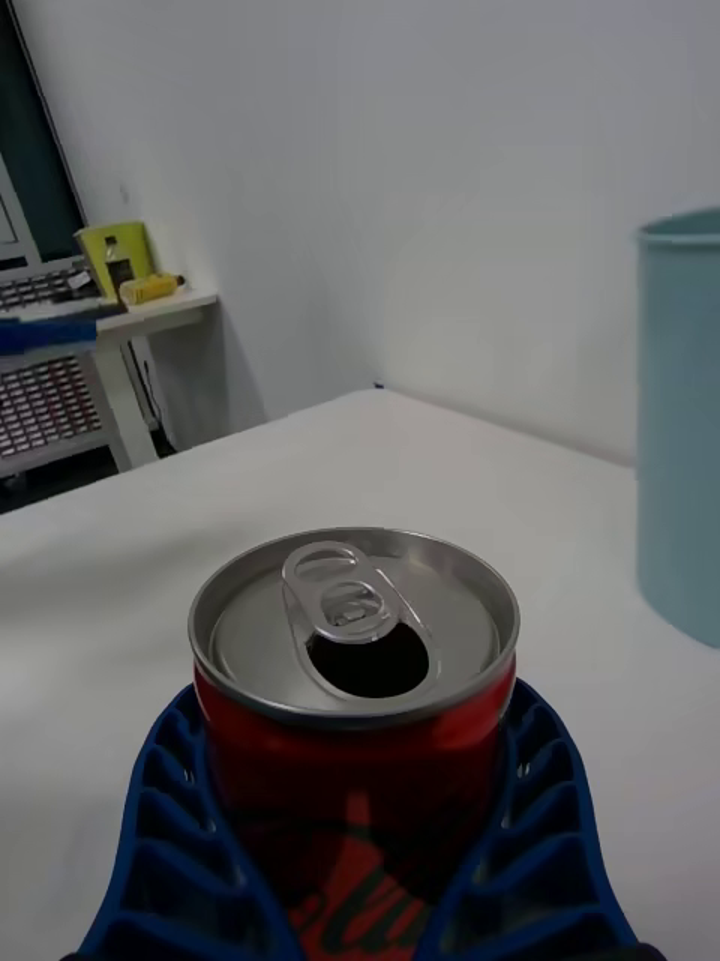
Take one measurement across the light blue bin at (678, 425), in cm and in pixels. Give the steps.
True span ≈ 24.6 cm
Edges: (678, 215), (678, 626)
Span in pixels = 626 - 215 = 411 px
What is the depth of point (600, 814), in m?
0.261
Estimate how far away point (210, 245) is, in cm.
142.5
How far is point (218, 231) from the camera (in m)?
1.336
